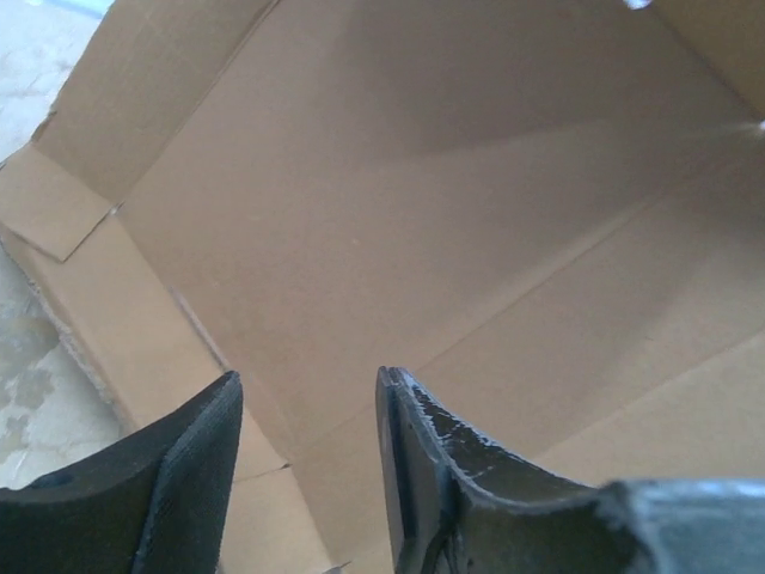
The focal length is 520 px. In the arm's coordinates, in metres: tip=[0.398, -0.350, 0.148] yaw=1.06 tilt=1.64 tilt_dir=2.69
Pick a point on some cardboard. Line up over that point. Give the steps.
Cardboard: at (471, 191)
Where the gripper would land: (129, 526)
Error right in the picture: about 0.050 m
Error up in the picture: about 0.100 m
Picture right, in the arm's axes = (cos(yaw), sin(yaw)) = (cos(1.06), sin(1.06)) = (0.489, 0.872)
Picture up, in the arm's axes = (-sin(yaw), cos(yaw)) = (-0.872, 0.489)
Move = error right * picture right + error up * picture up = 0.050 * (0.489, 0.872) + 0.100 * (-0.872, 0.489) = (-0.063, 0.092) m
Target = tip + move = (0.398, -0.350) + (-0.063, 0.092) = (0.335, -0.258) m
Distance to move = sqrt((-0.063)^2 + 0.092^2) = 0.112 m
Lined up before moving (within 0.02 m)? 0.112 >= 0.02, so no
